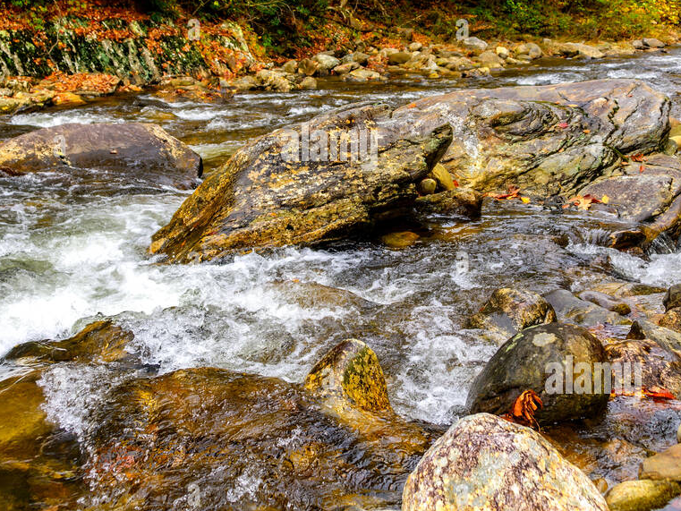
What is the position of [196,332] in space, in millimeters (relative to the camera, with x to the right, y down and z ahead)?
(-1048, 540, 4211)

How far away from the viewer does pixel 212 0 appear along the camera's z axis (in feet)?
50.5

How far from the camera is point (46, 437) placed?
9.98ft

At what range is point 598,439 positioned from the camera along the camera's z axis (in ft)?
10.1

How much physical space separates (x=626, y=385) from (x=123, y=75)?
12993 mm

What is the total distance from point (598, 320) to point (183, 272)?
11.1ft

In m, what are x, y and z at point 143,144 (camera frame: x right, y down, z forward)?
(-2.71, -1.54, 7.67)

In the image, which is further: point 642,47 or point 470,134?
point 642,47

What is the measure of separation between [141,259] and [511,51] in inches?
697

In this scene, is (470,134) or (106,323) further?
(470,134)

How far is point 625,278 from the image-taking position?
507 cm

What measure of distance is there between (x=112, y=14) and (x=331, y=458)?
14140 millimetres

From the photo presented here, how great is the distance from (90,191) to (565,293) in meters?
5.48

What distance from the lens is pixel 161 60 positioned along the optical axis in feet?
45.7

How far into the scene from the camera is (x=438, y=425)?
3310mm

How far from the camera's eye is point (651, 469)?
8.84 feet

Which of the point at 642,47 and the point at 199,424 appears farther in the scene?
the point at 642,47

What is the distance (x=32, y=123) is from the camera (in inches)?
383

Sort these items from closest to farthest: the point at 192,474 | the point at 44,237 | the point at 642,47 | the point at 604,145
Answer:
1. the point at 192,474
2. the point at 44,237
3. the point at 604,145
4. the point at 642,47

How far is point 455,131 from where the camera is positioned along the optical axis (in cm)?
709

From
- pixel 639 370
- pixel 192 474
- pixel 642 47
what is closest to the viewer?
pixel 192 474

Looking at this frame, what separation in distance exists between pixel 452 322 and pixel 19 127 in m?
8.63

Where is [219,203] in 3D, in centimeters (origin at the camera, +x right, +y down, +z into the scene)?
(-121, -53, 568)
